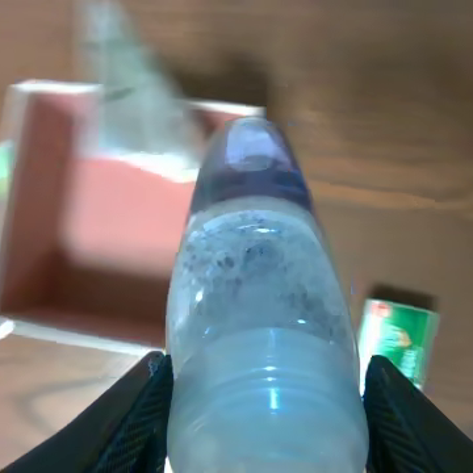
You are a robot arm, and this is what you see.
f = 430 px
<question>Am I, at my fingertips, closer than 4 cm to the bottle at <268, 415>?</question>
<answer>yes</answer>
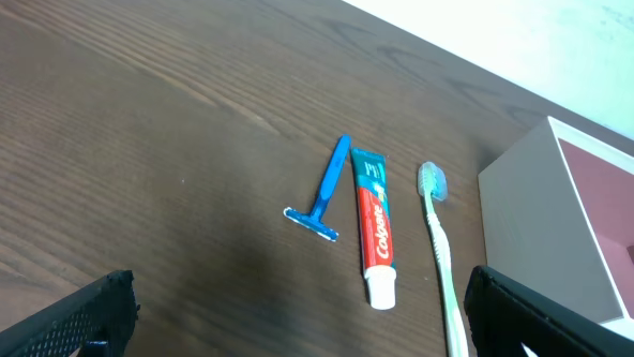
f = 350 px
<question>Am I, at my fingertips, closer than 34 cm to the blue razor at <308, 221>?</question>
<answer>yes</answer>
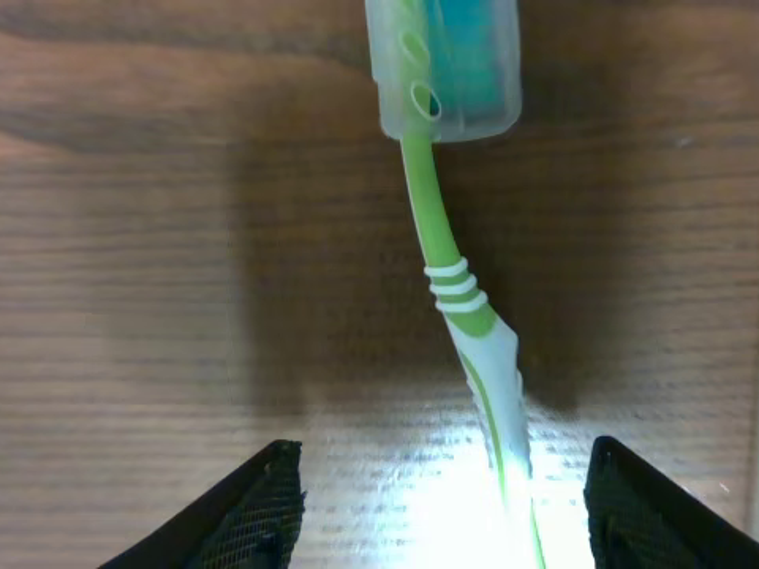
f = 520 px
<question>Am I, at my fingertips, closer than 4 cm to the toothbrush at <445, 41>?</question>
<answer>no</answer>
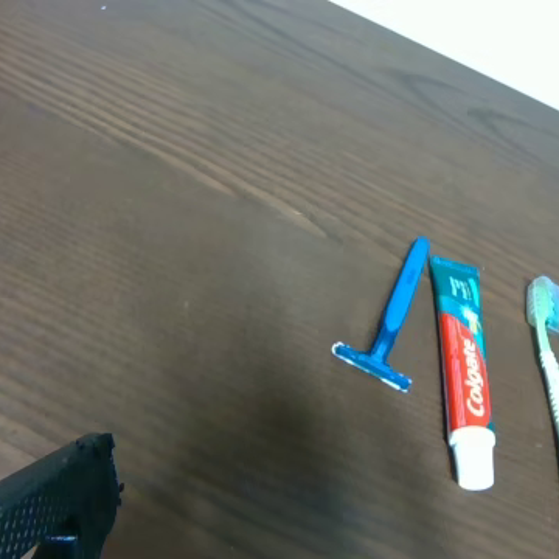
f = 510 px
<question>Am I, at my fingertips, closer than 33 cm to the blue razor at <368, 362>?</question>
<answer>yes</answer>
